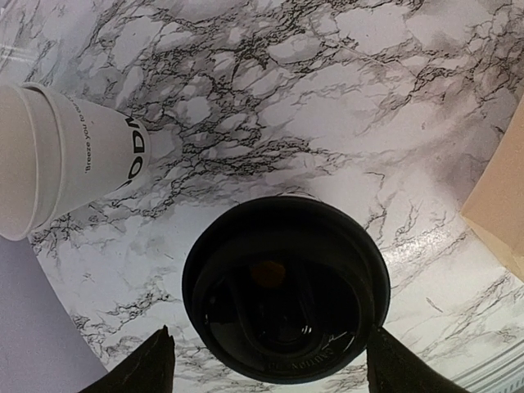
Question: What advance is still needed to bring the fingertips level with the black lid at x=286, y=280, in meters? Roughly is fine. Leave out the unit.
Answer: 0.01

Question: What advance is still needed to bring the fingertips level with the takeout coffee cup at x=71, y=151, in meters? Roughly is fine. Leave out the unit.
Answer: 0.05

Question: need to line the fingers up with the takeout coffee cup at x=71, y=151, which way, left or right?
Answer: left

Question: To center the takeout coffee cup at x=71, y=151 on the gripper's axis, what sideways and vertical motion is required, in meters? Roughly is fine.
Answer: left 0.10, up 0.06

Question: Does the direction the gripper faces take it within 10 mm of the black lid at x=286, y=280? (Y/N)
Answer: N

